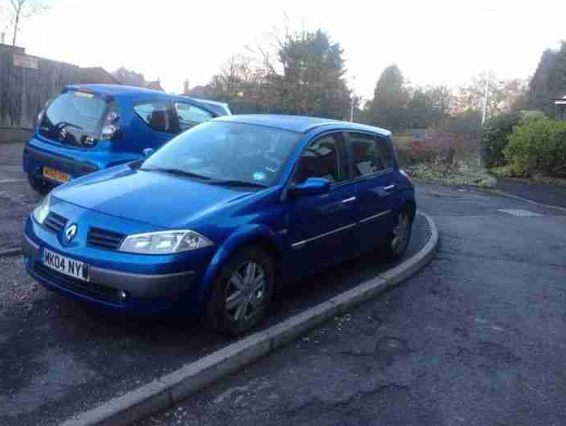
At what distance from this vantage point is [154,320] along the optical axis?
4.66 m

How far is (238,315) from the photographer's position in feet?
14.8

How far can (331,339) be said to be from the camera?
484 cm

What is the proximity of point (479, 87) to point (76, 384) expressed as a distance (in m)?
58.3

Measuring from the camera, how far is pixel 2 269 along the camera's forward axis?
542 centimetres

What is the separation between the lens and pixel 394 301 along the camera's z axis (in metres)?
5.96

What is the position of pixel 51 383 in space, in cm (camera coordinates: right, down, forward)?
(-139, 102, 360)

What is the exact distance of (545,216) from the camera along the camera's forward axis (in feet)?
41.9

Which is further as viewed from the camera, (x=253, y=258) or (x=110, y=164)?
(x=110, y=164)

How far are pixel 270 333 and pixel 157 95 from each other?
4.97 m

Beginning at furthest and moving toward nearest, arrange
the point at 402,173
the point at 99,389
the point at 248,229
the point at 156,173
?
1. the point at 402,173
2. the point at 156,173
3. the point at 248,229
4. the point at 99,389

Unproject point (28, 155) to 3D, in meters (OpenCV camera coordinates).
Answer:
(-3.48, -0.79, 8.17)

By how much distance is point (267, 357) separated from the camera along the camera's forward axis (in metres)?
4.39

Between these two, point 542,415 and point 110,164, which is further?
point 110,164

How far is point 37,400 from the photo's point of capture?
11.1ft

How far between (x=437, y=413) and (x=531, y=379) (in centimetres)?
104

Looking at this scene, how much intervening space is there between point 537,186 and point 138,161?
16.5 metres

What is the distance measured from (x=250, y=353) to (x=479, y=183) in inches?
604

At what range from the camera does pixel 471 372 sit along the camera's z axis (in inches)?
176

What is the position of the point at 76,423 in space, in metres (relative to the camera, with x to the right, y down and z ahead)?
(-1.07, 1.09, 3.11)

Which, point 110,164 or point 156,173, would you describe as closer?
point 156,173

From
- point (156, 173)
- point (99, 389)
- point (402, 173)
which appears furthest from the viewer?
point (402, 173)

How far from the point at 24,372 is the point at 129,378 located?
25.0 inches
